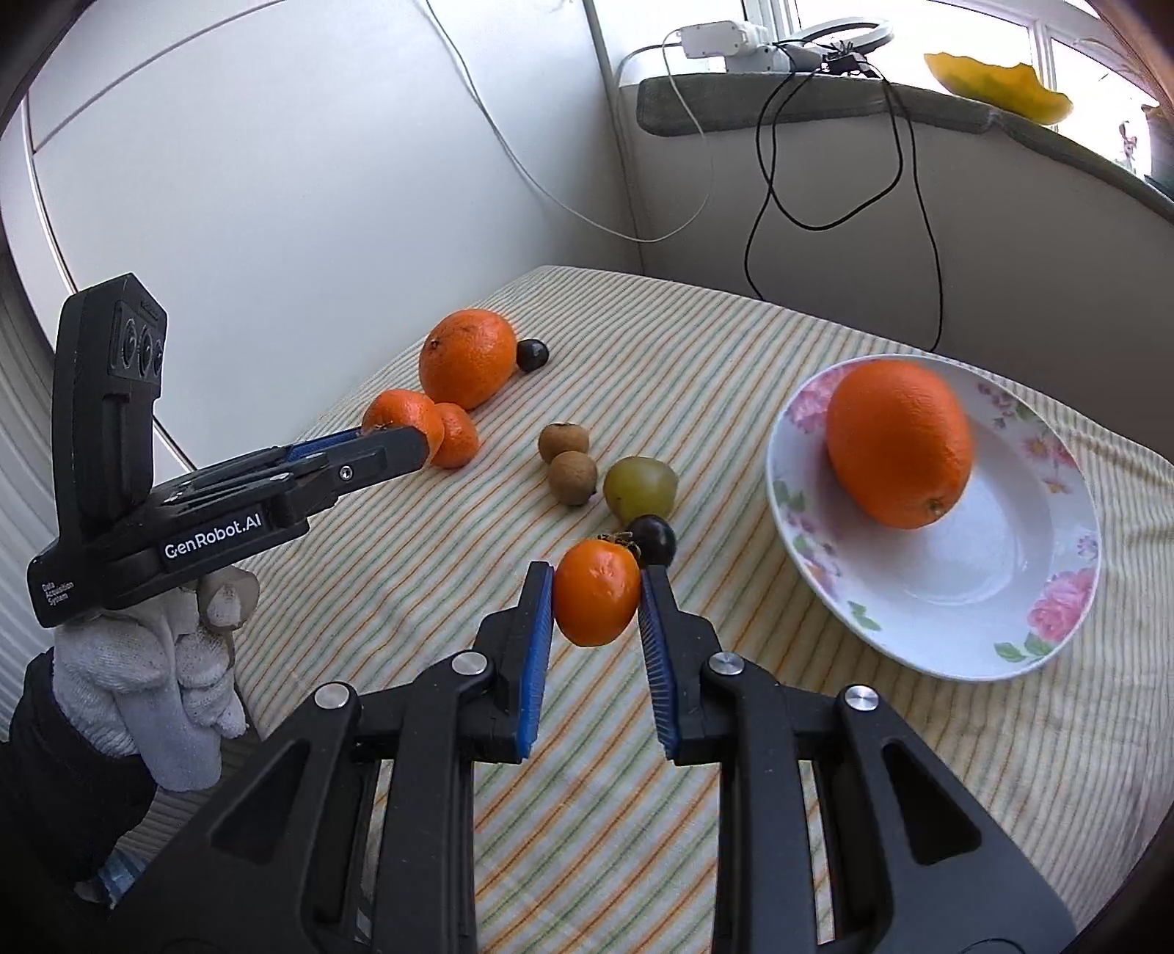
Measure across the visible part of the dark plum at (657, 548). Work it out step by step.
Physical size: about 2.3 cm
Edges: (644, 516), (665, 567)
Size in the image = sqrt((665 - 644)^2 + (567 - 516)^2) = 55 px
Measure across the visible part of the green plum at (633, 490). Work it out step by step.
Physical size: about 3.4 cm
Edges: (603, 496), (678, 482)
Size in the image = sqrt((678 - 603)^2 + (496 - 482)^2) = 76 px
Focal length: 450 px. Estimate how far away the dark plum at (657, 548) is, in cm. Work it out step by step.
Depth = focal length * physical size / size in the image = 450 * 2.3 / 55 = 18.8 cm
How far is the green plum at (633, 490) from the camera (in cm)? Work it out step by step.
Depth = focal length * physical size / size in the image = 450 * 3.4 / 76 = 20.1 cm
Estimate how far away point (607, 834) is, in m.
0.12
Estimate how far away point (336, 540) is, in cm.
23.9
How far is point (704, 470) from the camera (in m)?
0.22
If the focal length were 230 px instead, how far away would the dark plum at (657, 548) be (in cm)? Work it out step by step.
Depth = focal length * physical size / size in the image = 230 * 2.3 / 55 = 9.6 cm
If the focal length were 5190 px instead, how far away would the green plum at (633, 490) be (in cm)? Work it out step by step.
Depth = focal length * physical size / size in the image = 5190 * 3.4 / 76 = 232.2 cm
